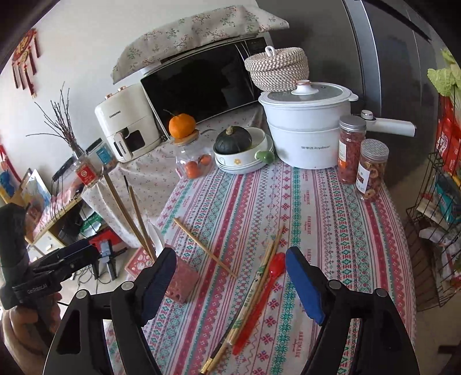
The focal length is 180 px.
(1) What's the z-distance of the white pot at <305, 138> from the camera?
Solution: 33.9 cm from the camera.
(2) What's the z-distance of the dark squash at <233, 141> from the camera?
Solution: 43.6 cm from the camera.
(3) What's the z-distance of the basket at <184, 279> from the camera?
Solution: 27.7 cm from the camera.
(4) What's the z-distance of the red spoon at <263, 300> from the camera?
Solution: 24.6 cm from the camera.
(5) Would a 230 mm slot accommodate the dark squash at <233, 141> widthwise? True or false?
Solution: True.
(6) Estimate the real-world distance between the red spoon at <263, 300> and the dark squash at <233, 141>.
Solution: About 36.6 cm apart.
